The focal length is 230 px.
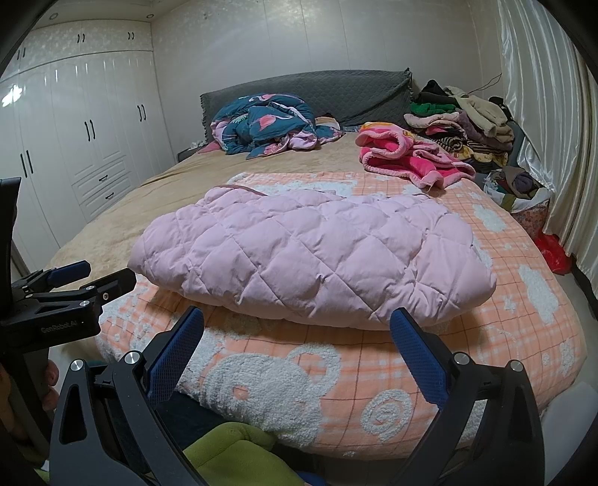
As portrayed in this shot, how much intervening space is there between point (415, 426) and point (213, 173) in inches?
50.25

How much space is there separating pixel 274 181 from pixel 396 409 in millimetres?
794

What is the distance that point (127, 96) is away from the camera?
1643 mm

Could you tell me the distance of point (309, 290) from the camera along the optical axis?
0.263m

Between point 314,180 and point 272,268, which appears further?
point 314,180

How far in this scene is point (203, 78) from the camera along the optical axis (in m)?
1.983

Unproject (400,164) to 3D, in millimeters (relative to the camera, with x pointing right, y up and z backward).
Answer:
(408, 322, -804)

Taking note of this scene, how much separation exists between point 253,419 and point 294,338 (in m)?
0.134

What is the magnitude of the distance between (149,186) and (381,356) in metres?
1.491

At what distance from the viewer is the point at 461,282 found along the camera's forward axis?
20.8cm

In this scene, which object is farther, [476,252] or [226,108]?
[226,108]

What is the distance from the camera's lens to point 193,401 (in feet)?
0.877

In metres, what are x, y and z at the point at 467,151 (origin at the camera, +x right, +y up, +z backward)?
(1.275, 0.702, -1.260)

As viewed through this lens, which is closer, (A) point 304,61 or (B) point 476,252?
(B) point 476,252

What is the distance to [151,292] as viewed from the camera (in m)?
0.392

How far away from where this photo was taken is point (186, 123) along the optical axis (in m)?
2.346

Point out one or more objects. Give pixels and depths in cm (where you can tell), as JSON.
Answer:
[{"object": "curtain", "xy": [549, 112]}, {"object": "grey headboard", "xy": [314, 90], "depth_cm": 180.6}, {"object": "bright pink fleece garment", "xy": [411, 157], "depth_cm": 77.0}, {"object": "dark blue flamingo duvet", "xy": [269, 123], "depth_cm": 126.9}]

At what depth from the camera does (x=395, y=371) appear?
236 millimetres
